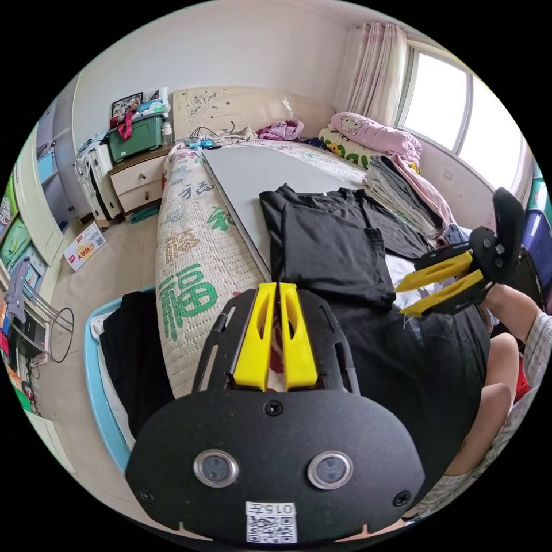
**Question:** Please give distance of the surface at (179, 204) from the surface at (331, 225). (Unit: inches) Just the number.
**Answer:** 16

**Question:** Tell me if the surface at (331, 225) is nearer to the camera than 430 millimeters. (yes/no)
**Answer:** Yes.

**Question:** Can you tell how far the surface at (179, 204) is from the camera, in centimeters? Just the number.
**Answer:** 37

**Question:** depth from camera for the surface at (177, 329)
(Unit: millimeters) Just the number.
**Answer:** 178

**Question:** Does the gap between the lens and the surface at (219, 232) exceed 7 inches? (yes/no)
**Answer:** Yes.

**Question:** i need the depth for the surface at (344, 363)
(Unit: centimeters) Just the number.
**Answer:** 6

